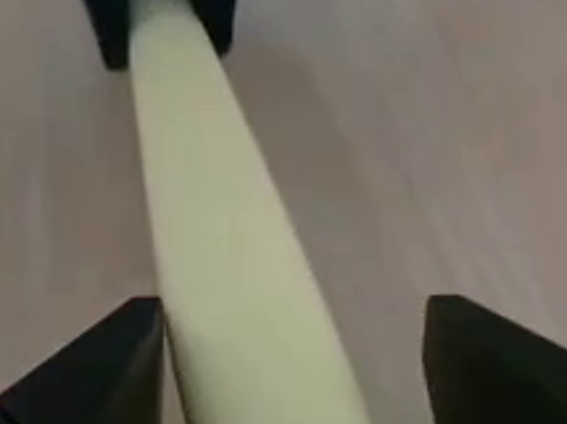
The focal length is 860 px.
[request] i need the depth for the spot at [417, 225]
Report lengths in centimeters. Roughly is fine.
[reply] 15 cm
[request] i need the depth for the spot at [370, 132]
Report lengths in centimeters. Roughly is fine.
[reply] 16 cm
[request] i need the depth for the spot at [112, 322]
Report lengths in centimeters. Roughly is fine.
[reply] 10 cm
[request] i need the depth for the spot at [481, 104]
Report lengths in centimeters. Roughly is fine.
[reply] 17 cm
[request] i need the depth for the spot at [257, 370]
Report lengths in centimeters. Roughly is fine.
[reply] 9 cm
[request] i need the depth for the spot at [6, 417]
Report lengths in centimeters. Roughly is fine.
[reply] 7 cm
